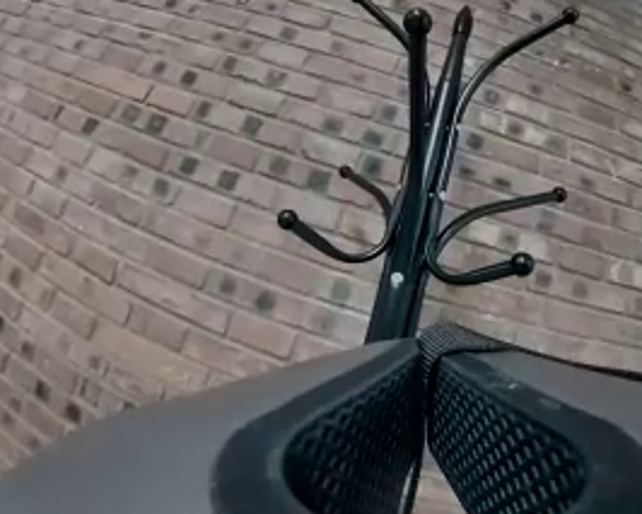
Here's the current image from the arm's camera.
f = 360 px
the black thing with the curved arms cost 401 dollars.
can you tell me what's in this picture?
a black coat rack with curved hooks stands in front of a brick wall, with the gripper's two textured jaws at the bottom.
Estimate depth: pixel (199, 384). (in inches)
25.7 inches or so.
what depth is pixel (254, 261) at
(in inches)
It's roughly 26.1 inches from the lens.
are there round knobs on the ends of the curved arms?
yes, the curved arms end in round knobs.
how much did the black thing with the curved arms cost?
it cost 401 dollars.
